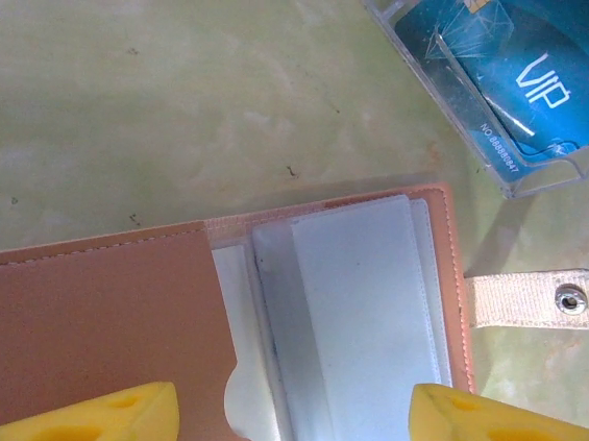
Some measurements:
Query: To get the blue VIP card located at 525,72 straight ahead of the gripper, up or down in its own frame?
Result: up
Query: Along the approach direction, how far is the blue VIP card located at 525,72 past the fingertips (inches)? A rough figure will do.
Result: about 4 inches
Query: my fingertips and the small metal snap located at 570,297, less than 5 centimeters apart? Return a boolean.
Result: false
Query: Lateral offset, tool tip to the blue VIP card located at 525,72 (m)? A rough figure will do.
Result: right: 0.09 meters
